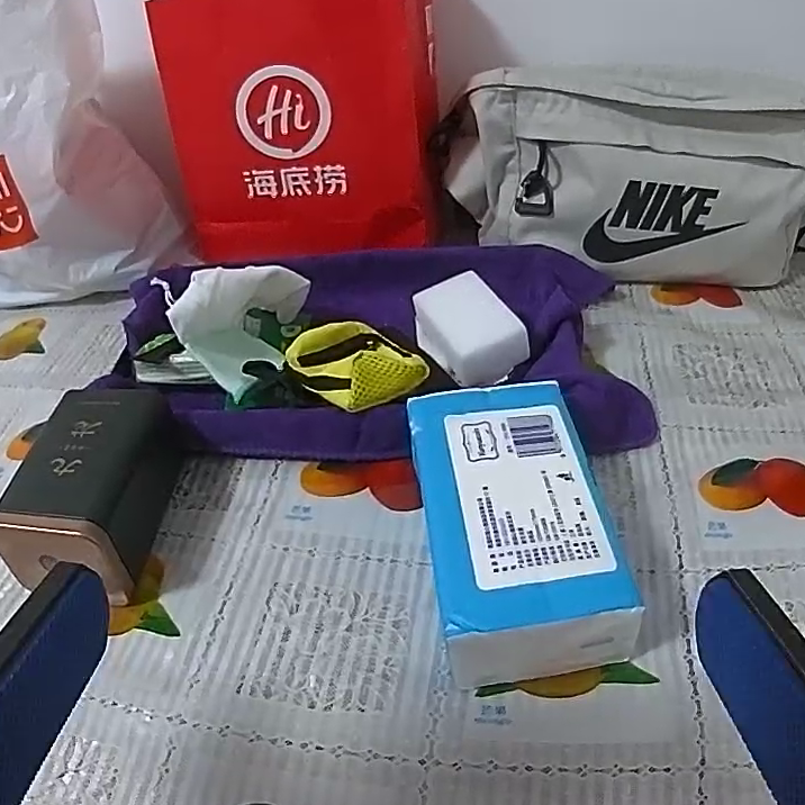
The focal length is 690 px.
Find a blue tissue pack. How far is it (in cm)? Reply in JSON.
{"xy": [530, 568], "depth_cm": 29.5}
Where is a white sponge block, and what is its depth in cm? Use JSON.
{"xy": [467, 329], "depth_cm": 45.1}
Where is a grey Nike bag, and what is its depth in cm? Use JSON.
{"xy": [642, 172], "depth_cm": 53.4}
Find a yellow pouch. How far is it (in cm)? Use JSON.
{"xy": [347, 364], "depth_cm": 42.5}
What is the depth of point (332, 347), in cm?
48.9
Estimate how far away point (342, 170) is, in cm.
58.3
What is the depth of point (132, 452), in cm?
37.5
